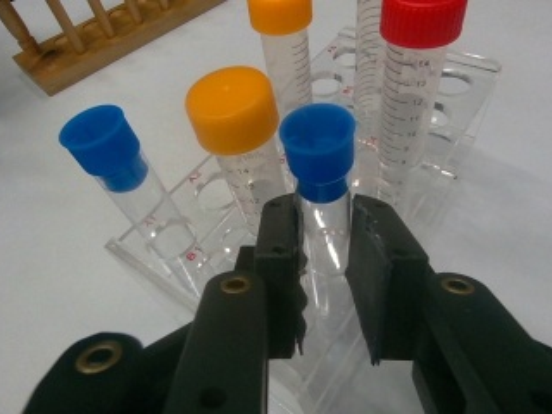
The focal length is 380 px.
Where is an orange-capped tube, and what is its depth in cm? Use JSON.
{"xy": [230, 100], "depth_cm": 8.3}
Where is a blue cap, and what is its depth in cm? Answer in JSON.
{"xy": [316, 126], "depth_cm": 6.8}
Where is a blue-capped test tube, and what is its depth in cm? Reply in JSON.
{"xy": [99, 138], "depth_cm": 8.8}
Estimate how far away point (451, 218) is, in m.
0.198
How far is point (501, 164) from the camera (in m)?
0.216
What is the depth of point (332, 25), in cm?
33.5
